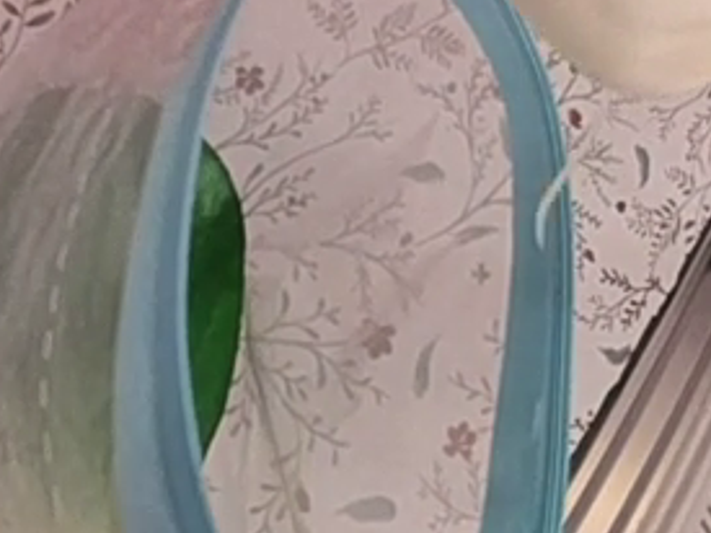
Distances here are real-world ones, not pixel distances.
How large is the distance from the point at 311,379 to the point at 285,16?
158 millimetres

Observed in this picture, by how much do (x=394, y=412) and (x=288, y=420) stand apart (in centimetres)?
5.0

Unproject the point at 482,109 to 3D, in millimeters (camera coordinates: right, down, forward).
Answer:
(58, -73, 404)

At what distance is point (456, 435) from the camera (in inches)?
15.10

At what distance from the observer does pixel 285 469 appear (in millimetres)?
342

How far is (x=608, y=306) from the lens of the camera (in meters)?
0.461

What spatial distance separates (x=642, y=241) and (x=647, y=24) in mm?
412

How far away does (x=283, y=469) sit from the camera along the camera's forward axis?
341 mm

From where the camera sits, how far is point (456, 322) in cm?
38.8

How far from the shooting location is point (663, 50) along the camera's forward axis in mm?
102

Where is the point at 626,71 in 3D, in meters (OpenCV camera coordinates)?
(0.034, -0.025, 0.107)

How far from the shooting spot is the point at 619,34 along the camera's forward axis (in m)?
0.101

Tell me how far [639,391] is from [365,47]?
237 mm

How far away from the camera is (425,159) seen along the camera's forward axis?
1.285ft

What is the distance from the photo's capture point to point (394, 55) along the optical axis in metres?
0.395

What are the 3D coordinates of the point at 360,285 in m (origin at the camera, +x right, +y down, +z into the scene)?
(0.002, 0.008, 0.372)
